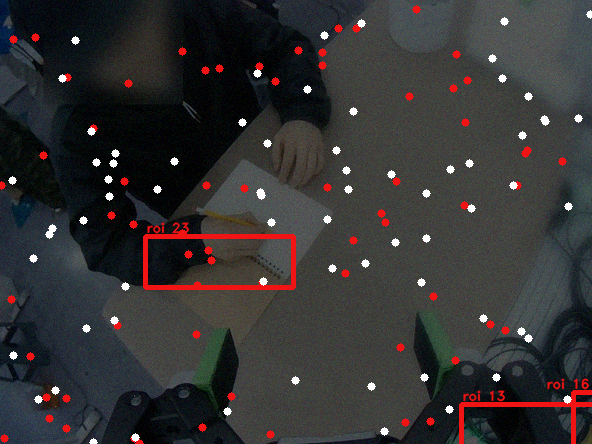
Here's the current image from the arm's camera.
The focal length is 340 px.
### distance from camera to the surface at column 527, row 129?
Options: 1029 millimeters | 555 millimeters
555 millimeters

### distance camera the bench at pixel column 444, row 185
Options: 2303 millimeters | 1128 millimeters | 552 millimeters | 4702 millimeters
552 millimeters

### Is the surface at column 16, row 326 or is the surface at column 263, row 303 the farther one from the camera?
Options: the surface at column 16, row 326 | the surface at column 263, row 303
the surface at column 16, row 326

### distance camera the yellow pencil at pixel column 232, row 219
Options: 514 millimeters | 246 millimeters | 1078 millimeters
514 millimeters

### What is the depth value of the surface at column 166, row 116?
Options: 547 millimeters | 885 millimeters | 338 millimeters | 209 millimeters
547 millimeters

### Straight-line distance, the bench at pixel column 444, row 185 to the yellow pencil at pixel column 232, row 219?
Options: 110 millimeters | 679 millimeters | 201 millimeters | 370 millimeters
370 millimeters

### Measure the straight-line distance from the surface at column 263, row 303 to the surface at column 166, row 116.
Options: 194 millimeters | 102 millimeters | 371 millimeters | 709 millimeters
371 millimeters

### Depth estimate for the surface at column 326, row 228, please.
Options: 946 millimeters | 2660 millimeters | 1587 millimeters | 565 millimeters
565 millimeters

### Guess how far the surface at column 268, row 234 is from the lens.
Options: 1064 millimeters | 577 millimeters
577 millimeters

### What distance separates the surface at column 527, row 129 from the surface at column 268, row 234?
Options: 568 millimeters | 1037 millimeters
568 millimeters

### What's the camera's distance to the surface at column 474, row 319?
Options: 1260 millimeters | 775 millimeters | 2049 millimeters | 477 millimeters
477 millimeters

